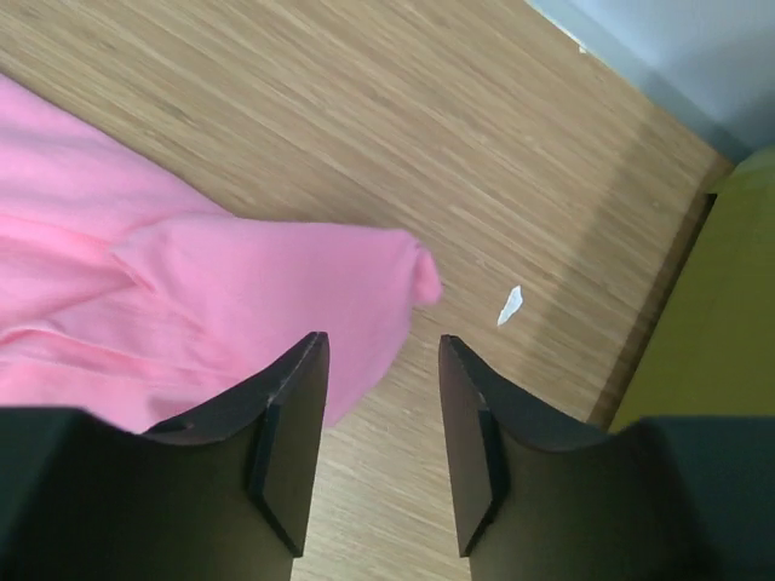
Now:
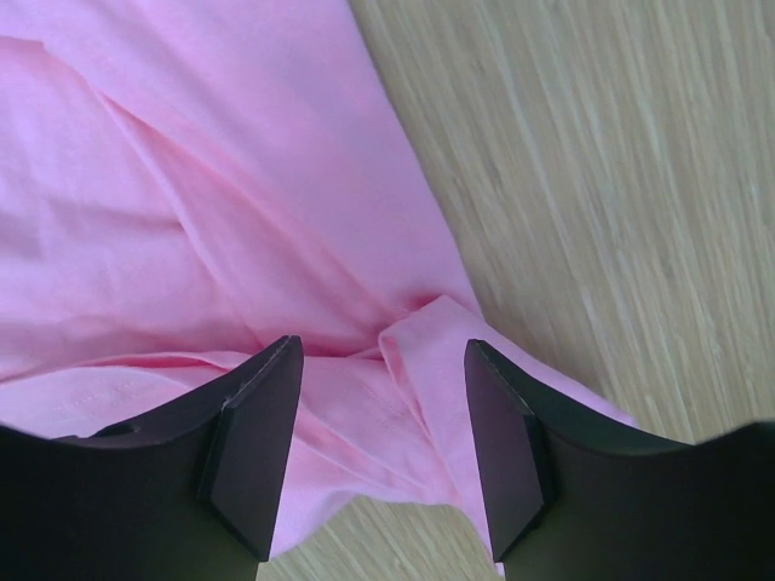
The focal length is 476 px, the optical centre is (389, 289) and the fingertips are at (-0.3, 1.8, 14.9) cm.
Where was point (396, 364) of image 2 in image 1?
[139, 277]
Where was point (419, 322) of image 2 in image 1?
[150, 239]
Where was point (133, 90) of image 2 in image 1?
out of view
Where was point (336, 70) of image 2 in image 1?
out of view
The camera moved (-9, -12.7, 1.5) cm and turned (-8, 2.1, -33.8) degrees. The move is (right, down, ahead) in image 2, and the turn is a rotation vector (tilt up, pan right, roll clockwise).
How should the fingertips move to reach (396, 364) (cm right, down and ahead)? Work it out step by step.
In image 1: (139, 277)
Lens distortion: small
Corrected for the turn = (139, 277) rotated by (8, -2.1, 33.8) degrees = (180, 62)
Parallax in y = 62 - 364 = -302 px
Pixels from centre = 62 - 289 = -227 px
Depth = (focal length × move down - pixels from centre × move ahead) / parallax = (476 × (-12.7) - (-227) × 1.5) / (-302) = (-6045.2 - (-340.5)) / (-302) = -5704.7 / (-302) = 18.9 cm
Right of the camera = (x - centre x) × depth / focal length = (396 - 389) × 18.9 / 476 = 0.3 cm
Down from the camera = (y - centre y) × depth / focal length = (364 - 289) × 18.9 / 476 = 3.0 cm
Offset = (right, down, depth) - fingertips = (0.3, 3.0, 18.9) - (-0.3, 1.8, 14.9) = (0.6, 1.2, 4.0) cm
Between the fingers? no
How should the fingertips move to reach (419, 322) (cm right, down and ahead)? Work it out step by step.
In image 1: (150, 239)
Lens distortion: small
Corrected for the turn = (150, 239) rotated by (8, -2.1, 33.8) degrees = (210, 33)
Parallax in y = 33 - 322 = -289 px
Pixels from centre = 33 - 289 = -256 px
Depth = (focal length × move down - pixels from centre × move ahead) / parallax = (476 × (-12.7) - (-256) × 1.5) / (-289) = (-6045.2 - (-384)) / (-289) = -5661.2 / (-289) = 19.6 cm
Right of the camera = (x - centre x) × depth / focal length = (419 - 389) × 19.6 / 476 = 1.2 cm
Down from the camera = (y - centre y) × depth / focal length = (322 - 289) × 19.6 / 476 = 1.4 cm
Offset = (right, down, depth) - fingertips = (1.2, 1.4, 19.6) - (-0.3, 1.8, 14.9) = (1.5, -0.4, 4.7) cm
Between the fingers? no
